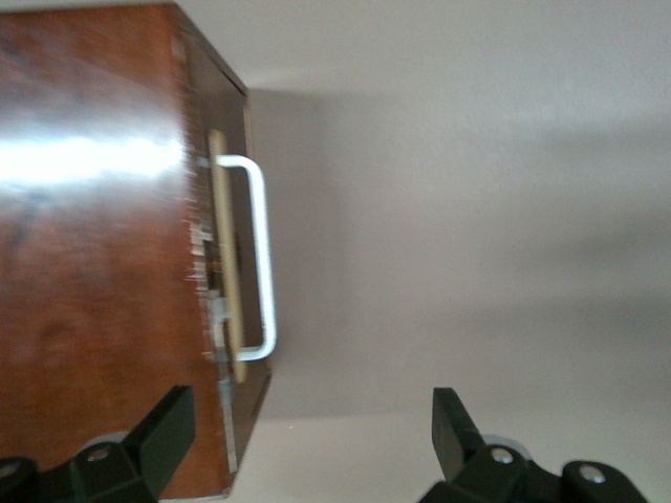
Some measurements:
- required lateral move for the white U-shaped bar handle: left
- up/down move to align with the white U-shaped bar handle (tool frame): up: 12 centimeters
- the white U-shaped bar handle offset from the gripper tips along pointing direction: 16 centimeters
